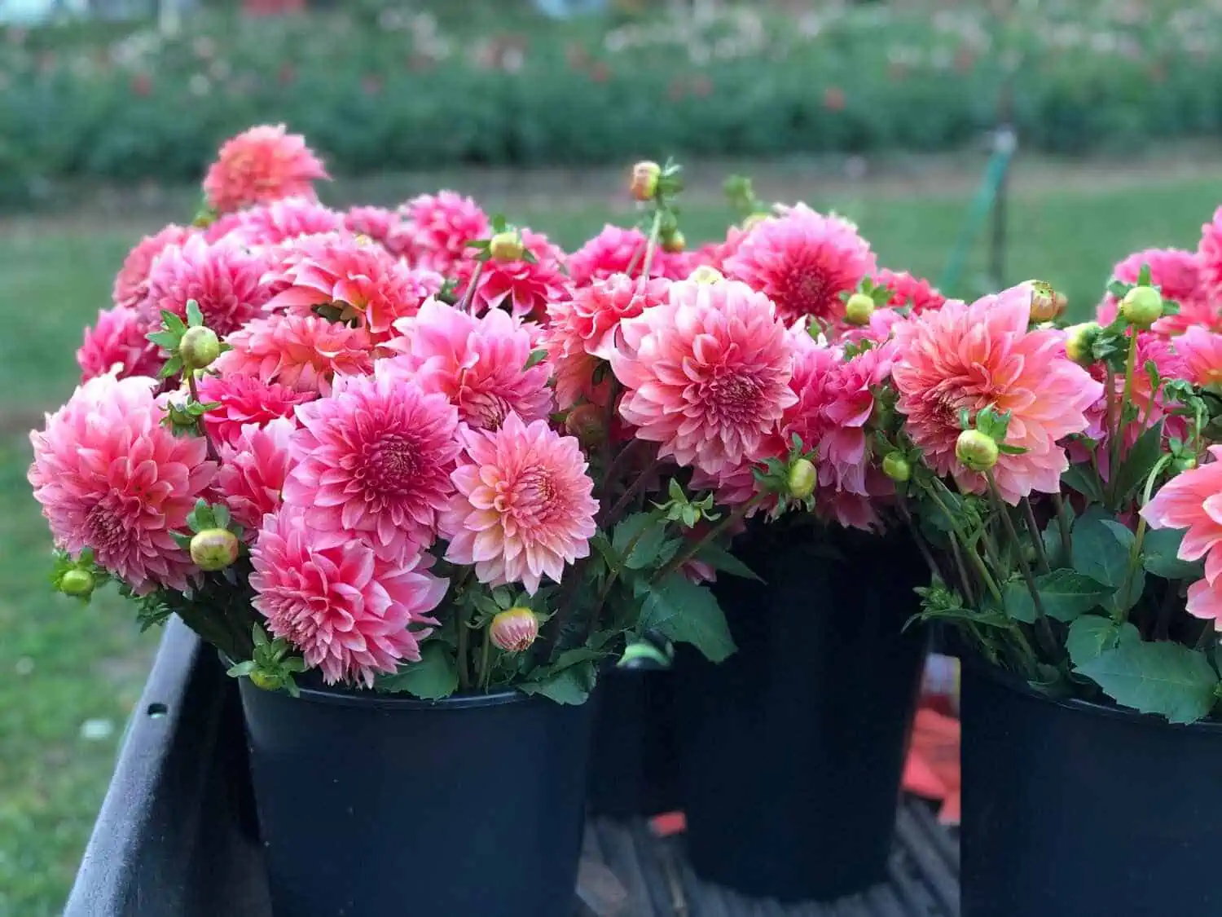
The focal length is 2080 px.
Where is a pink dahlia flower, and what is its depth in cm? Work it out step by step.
Position in the image: (995, 379)
Edge pixels: (912, 318), (1068, 462)
Span in pixels = √((1068 - 912)² + (462 - 318)²) = 212 px
Real span ≈ 12.6 cm
Depth = focal length × real span / span in pixels = 2080 × 12.6 / 212 = 123.6 cm
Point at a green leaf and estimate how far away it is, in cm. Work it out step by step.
Position in the image: (1056, 596)
Edge pixels: (1006, 601), (1114, 589)
Span in pixels = √((1114 - 1006)² + (601 - 589)²) = 109 px
Real span ≈ 6.7 cm
Depth = focal length × real span / span in pixels = 2080 × 6.7 / 109 = 127.9 cm
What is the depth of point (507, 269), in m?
1.473
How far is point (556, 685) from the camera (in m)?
1.292
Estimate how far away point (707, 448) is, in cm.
124.7
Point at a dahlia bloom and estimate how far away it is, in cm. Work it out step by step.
Position in the image: (120, 481)
Edge pixels: (81, 388), (166, 586)
Span in pixels = √((166 - 81)² + (586 - 388)²) = 215 px
Real span ≈ 13.1 cm
Depth = focal length × real span / span in pixels = 2080 × 13.1 / 215 = 126.7 cm
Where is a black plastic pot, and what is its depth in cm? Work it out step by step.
Position in the image: (802, 719)
Edge pixels: (765, 895), (850, 543)
Span in pixels = √((850 - 765)² + (895 - 543)²) = 362 px
Real span ≈ 26.2 cm
Depth = focal length × real span / span in pixels = 2080 × 26.2 / 362 = 150.5 cm
